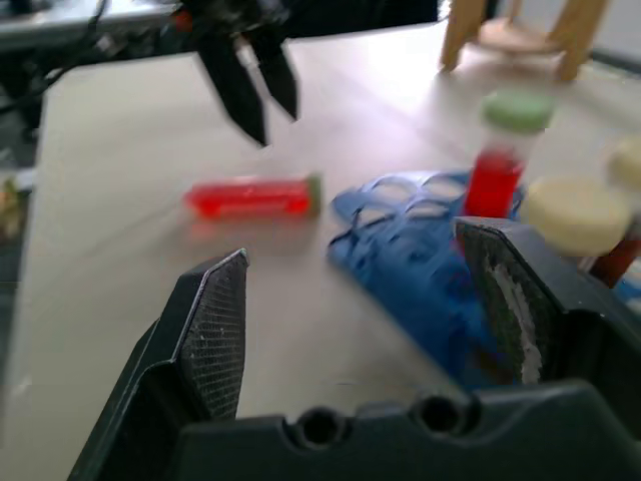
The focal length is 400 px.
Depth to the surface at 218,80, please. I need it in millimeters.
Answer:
265 mm.
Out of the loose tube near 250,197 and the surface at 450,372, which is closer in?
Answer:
The surface at 450,372.
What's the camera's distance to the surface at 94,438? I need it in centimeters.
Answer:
5.4 cm.
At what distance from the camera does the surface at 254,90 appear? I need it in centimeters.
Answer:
27.6 cm.
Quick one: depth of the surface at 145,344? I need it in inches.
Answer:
2.7 in.
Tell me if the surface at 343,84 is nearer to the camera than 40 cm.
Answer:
No.
